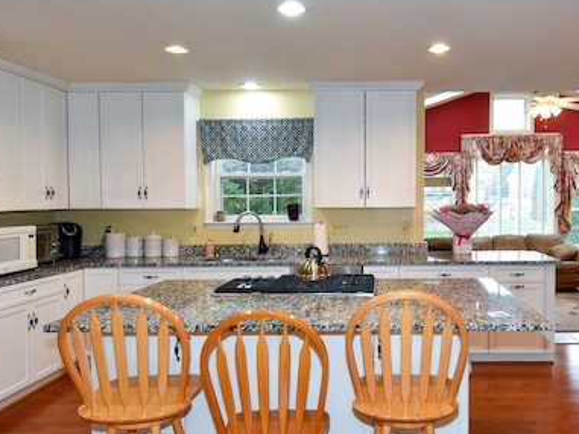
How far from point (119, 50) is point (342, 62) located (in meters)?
1.48

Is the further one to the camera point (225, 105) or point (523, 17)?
point (225, 105)

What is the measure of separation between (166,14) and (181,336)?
79.5 inches

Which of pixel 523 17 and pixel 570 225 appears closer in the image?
pixel 523 17

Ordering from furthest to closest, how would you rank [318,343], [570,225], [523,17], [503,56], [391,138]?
[570,225] > [391,138] > [503,56] > [523,17] > [318,343]

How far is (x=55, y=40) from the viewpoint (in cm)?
412

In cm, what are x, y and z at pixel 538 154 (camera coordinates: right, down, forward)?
(393, -100, 1003)

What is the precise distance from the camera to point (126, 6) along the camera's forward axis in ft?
11.3

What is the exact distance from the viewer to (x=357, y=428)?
2790 mm

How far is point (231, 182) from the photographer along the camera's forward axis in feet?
19.9

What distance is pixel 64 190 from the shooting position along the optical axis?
548 centimetres

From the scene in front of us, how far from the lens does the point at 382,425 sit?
2.19 metres

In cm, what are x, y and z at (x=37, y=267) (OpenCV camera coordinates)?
(-180, 37, 482)

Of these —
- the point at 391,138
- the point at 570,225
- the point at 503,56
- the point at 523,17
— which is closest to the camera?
the point at 523,17

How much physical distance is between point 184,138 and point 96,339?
338 cm

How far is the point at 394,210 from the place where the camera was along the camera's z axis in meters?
5.68

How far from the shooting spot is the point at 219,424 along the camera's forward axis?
213cm

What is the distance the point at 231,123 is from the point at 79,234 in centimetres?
163

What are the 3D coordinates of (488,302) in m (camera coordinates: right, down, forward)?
(0.90, 0.39, 2.85)

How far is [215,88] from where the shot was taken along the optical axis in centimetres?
573

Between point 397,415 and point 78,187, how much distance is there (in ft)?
13.4

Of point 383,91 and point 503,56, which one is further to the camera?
point 383,91

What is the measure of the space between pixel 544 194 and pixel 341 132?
19.9 feet
